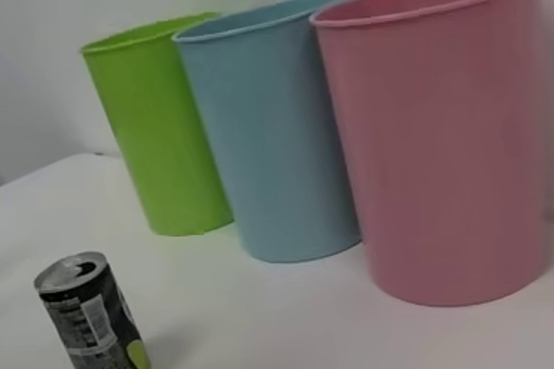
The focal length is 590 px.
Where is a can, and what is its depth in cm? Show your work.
Location: (93, 326)
Opposite edges: (62, 342), (129, 309)
Span in the image = sqrt((129 - 62)^2 + (342 - 309)^2) = 75 px
Real span ≈ 5.2 cm
Distance from the camera = focal length * real span / span in the image = 590 * 5.2 / 75 = 40.9 cm
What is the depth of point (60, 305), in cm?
40.2
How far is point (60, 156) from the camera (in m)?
1.214
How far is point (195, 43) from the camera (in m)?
0.487
